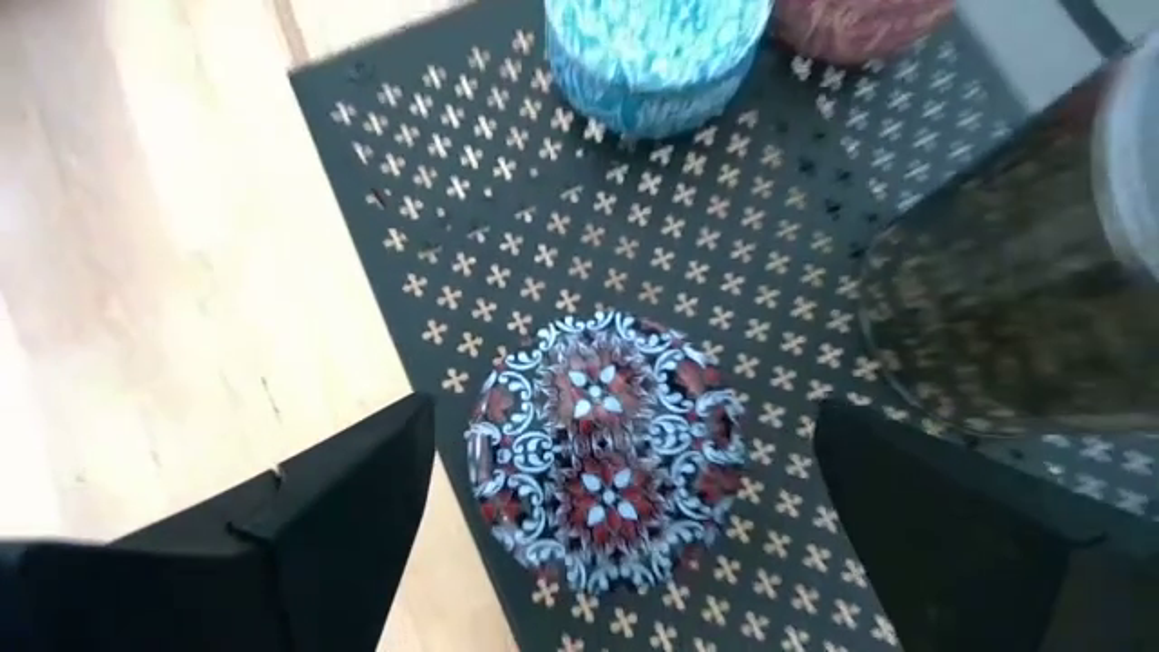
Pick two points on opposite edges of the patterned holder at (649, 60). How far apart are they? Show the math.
Real size ≈ 5.4 cm
Opposite edges: (553, 69), (747, 69)
Apparent size = 747 - 553 = 194 px
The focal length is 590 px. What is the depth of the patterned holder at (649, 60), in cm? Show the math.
Distance from the camera = focal length * real size / apparent size = 590 * 5.4 / 194 = 16.4 cm
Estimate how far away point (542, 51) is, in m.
0.194
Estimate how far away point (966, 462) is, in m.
0.078
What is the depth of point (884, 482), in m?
0.086
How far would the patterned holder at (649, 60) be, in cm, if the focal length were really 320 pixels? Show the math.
Distance from the camera = focal length * real size / apparent size = 320 * 5.4 / 194 = 8.9 cm
